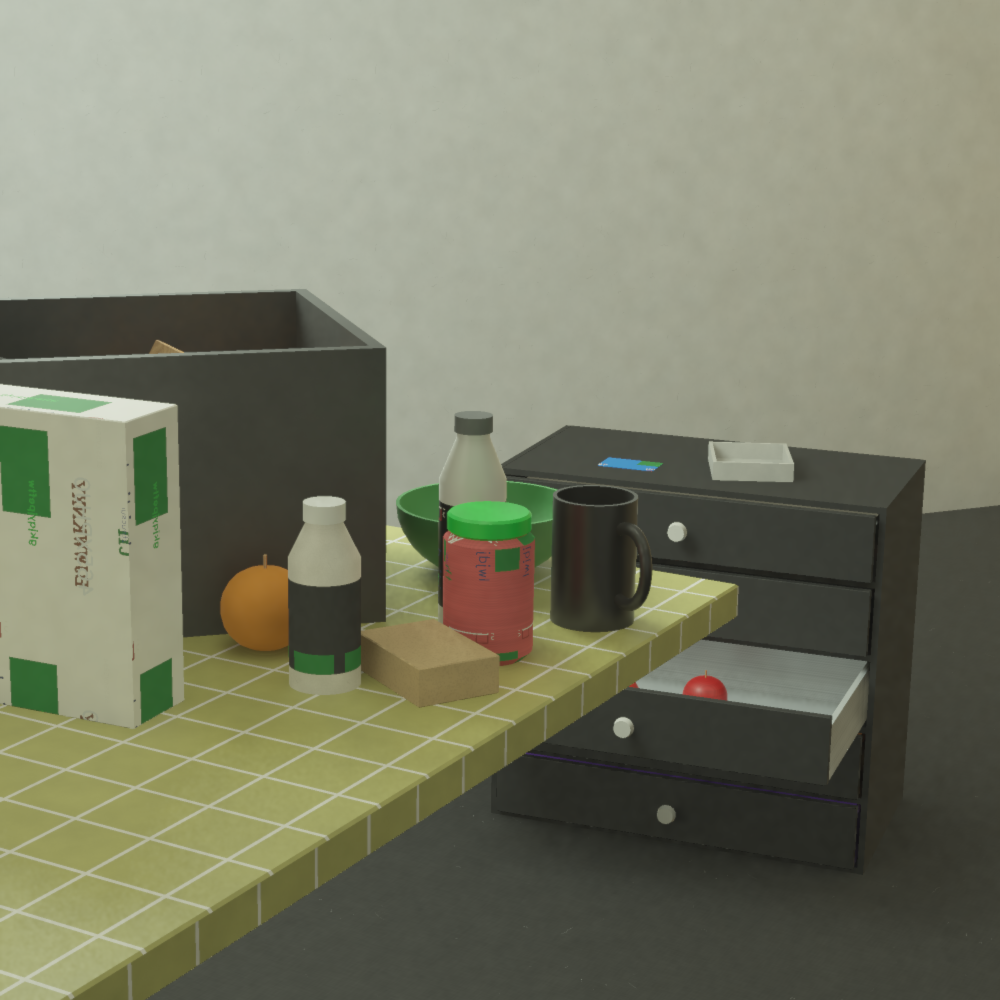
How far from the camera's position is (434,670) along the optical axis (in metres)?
1.46

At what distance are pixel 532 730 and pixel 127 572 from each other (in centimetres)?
30.3

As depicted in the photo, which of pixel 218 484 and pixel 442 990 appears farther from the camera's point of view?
pixel 442 990

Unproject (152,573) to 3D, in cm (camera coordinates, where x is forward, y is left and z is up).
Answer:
(140.7, 23.5, -5.0)

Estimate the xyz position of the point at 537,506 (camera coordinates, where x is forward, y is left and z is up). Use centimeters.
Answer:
(184.3, -3.3, -0.6)

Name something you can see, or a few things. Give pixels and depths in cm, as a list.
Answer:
- box (429, 663): 146.3 cm
- jar (490, 577): 152.3 cm

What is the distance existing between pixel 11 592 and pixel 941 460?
3.83m

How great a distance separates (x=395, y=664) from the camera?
1482 mm

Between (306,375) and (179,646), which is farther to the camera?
(306,375)

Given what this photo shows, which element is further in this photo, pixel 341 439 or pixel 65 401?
pixel 341 439

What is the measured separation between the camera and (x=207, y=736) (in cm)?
139.9

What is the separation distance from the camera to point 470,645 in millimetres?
1503

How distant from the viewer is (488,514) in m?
1.54

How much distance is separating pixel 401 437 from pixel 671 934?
179.3 cm

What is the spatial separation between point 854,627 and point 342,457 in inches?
57.56

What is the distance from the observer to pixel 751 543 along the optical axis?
2.94 metres

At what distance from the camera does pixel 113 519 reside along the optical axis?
137.7 centimetres

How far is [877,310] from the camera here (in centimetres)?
481.2
